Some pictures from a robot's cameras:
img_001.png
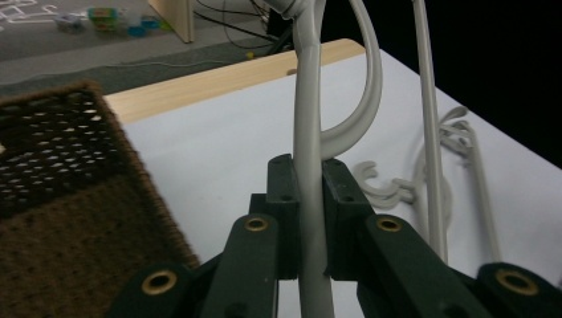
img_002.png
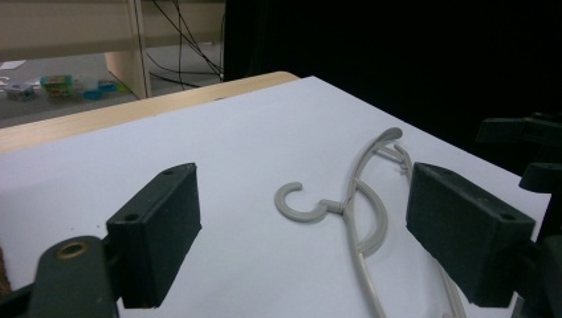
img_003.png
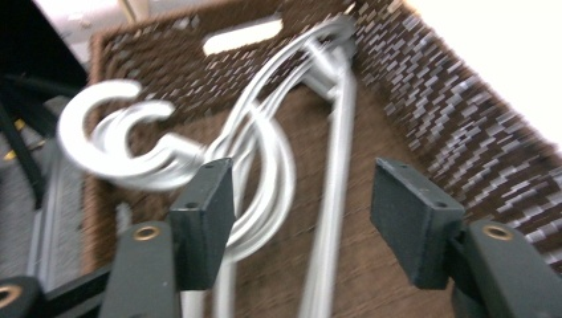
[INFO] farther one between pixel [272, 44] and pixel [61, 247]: pixel [61, 247]
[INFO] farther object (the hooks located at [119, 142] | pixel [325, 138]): pixel [325, 138]
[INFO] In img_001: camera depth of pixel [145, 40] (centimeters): 174.9
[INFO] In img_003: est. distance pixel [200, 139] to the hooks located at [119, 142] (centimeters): 14.2
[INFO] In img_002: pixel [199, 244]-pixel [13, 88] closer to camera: pixel [199, 244]
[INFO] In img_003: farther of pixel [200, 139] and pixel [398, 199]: pixel [200, 139]
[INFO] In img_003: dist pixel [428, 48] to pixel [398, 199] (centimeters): 18.4
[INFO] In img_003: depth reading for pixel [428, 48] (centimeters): 22.2
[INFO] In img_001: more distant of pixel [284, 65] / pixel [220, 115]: pixel [284, 65]
